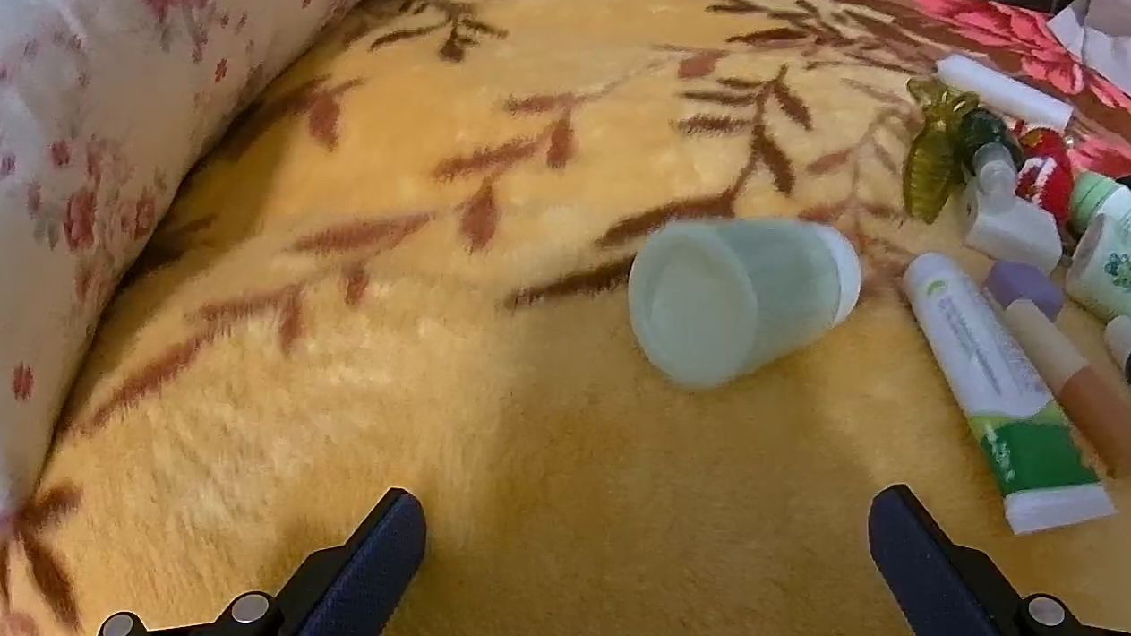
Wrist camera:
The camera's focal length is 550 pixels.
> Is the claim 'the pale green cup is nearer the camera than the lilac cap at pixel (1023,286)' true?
Yes.
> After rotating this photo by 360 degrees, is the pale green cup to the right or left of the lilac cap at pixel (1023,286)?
Left.
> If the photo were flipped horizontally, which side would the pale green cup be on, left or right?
Left.
